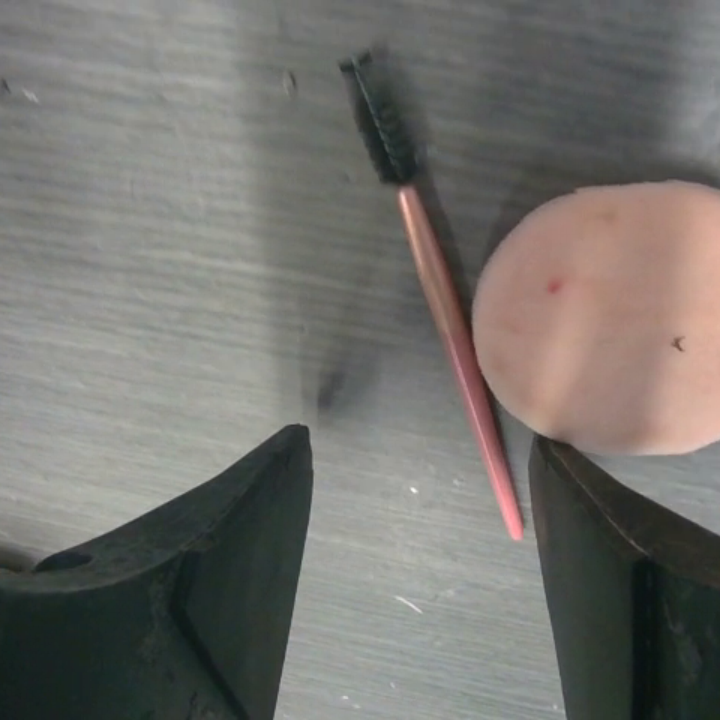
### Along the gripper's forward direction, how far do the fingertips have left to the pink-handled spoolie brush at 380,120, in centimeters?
~1.9 cm.

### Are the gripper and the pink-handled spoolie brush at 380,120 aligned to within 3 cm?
No.

